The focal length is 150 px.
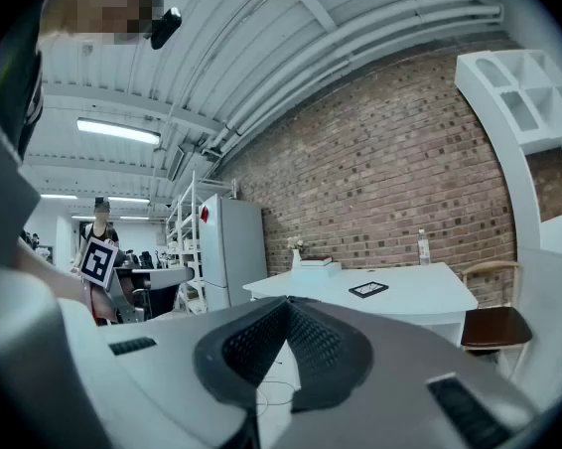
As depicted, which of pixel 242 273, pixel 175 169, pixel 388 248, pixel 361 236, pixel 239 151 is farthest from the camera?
pixel 175 169

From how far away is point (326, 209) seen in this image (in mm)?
1252

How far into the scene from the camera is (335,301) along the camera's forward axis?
0.594m

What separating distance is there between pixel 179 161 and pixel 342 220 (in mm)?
2861

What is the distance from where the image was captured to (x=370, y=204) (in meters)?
1.001

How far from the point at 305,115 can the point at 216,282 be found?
1.941 meters

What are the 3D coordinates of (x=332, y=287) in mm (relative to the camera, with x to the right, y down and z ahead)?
(282, 354, 775)

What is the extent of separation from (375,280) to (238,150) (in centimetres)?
250.2

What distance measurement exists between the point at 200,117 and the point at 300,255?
2354 millimetres

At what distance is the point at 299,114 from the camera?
144.5cm

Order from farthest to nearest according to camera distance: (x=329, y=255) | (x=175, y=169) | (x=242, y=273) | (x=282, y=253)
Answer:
(x=175, y=169)
(x=282, y=253)
(x=242, y=273)
(x=329, y=255)

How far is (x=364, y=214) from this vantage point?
1.030m

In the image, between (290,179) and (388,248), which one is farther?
(290,179)

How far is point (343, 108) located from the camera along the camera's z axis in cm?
110.5

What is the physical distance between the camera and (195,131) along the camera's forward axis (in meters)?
2.073

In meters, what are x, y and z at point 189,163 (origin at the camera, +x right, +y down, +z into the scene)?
(-1.715, -1.119, 2.425)

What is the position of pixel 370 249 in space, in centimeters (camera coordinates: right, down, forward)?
(66.3, 19.2, 99.7)

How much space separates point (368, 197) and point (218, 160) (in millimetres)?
2423

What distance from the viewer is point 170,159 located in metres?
2.605

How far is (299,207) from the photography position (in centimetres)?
145.0

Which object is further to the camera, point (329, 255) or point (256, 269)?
point (256, 269)

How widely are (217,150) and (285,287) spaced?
2.372 meters

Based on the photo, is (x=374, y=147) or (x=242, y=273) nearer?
(x=374, y=147)
